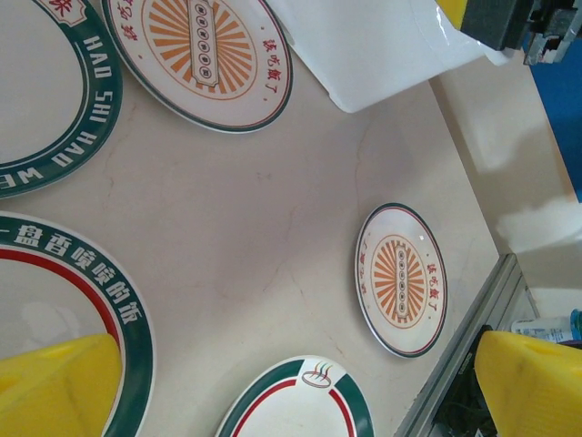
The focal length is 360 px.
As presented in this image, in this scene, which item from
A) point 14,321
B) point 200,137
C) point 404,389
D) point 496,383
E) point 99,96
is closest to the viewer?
point 496,383

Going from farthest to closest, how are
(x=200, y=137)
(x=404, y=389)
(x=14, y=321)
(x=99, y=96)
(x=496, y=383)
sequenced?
(x=404, y=389) > (x=200, y=137) > (x=99, y=96) > (x=14, y=321) > (x=496, y=383)

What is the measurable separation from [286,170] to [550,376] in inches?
12.07

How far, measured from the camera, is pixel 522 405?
76 millimetres

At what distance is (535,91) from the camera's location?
0.582m

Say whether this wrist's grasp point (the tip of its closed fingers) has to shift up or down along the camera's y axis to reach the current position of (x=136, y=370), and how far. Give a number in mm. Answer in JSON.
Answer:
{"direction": "down", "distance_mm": 61}

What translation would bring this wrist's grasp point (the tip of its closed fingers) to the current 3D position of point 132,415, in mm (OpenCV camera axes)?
(-99, 86, 123)

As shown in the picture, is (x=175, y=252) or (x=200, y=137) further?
(x=200, y=137)

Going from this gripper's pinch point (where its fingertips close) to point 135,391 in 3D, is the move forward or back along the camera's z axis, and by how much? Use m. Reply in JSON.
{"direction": "forward", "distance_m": 0.128}

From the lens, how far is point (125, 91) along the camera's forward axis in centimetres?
27.1

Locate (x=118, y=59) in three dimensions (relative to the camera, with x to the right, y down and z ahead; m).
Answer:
(-0.125, -0.114, 0.256)

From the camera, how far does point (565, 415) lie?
65 mm

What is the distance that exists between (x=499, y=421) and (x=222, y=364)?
0.226 m

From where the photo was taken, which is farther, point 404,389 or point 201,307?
point 404,389

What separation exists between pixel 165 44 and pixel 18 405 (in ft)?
0.993

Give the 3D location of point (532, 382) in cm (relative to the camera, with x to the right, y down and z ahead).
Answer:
(5.0, 3.4, 7.3)

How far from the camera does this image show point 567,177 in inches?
23.65

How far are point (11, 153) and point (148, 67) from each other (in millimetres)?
121

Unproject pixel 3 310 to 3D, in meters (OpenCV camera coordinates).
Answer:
(-0.163, 0.052, 0.200)

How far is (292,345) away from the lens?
0.320m

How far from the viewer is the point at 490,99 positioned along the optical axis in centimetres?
62.6

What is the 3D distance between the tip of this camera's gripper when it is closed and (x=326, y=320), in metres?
0.268

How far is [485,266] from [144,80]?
58.2 centimetres

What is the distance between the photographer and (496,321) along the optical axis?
58.7 cm

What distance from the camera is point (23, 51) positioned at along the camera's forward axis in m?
0.232

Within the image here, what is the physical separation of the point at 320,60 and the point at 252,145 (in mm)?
146

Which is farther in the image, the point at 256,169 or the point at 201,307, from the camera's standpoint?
the point at 256,169
